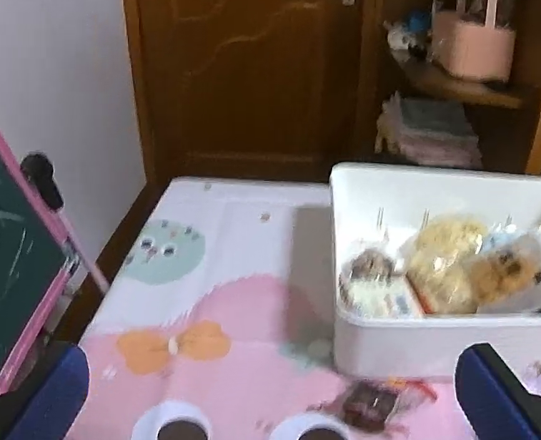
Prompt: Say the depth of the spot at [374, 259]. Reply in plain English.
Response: It's 18.1 inches away.

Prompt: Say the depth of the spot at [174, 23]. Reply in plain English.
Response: It's 57.9 inches away.

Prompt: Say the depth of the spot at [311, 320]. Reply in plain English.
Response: It's 16.9 inches away.

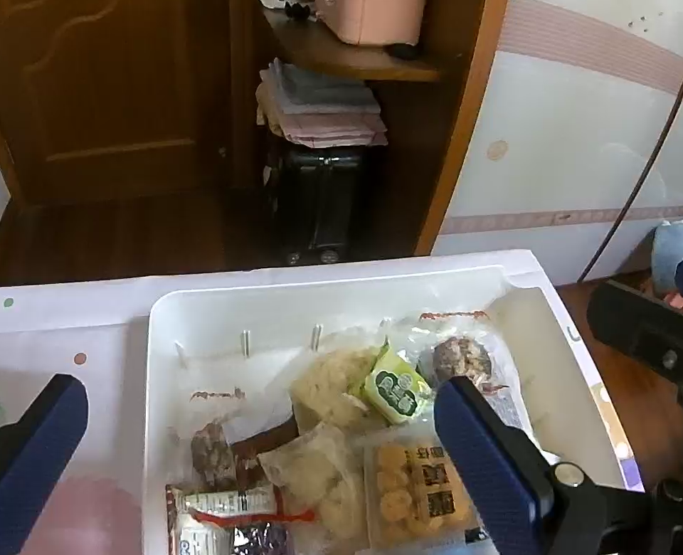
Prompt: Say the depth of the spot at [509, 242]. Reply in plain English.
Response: It's 45.7 inches away.

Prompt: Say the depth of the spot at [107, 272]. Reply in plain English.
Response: It's 47.2 inches away.

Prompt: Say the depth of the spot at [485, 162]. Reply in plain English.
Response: It's 35.7 inches away.

